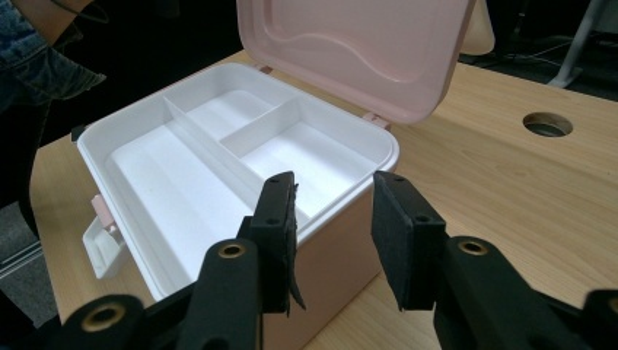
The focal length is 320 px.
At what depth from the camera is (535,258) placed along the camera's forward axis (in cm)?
25.9

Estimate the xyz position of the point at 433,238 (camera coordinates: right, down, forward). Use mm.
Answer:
(29, 14, 73)

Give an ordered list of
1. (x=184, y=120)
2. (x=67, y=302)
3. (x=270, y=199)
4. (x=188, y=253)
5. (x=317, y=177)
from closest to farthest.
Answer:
1. (x=270, y=199)
2. (x=188, y=253)
3. (x=317, y=177)
4. (x=184, y=120)
5. (x=67, y=302)

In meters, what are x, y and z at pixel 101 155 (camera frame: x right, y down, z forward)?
(-0.170, -0.017, 0.259)

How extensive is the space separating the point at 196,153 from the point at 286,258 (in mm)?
203

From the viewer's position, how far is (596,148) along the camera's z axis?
0.333 meters

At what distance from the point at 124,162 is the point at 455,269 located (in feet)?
0.881

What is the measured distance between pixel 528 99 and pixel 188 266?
1.458 ft

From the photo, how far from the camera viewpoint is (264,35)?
0.971 ft

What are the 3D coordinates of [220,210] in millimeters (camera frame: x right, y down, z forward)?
(-58, 23, 210)

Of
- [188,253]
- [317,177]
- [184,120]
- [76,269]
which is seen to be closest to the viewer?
[188,253]

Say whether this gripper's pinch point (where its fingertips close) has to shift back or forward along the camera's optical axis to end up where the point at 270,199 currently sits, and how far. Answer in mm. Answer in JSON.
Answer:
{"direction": "back", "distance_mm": 26}

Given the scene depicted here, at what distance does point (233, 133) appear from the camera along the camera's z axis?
233mm

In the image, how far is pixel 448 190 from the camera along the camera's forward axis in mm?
323

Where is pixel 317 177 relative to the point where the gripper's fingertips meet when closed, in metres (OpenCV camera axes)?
(-0.003, -0.007, 0.106)

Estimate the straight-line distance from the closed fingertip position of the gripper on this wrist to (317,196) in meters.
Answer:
0.093

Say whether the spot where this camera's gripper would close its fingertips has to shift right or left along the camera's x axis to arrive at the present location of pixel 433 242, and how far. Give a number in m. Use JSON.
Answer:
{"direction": "right", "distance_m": 0.020}

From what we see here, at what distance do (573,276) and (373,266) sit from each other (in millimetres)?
155

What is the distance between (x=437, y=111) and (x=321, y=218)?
32.3 cm

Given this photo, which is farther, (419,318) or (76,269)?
(76,269)

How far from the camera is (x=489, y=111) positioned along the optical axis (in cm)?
40.2

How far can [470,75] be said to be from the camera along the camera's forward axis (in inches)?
18.45

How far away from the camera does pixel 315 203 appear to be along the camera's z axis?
0.657 feet

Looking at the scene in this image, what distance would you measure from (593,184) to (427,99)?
227mm

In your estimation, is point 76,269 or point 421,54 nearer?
point 421,54

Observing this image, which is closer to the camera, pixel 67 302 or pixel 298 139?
pixel 298 139

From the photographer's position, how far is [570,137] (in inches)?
13.70
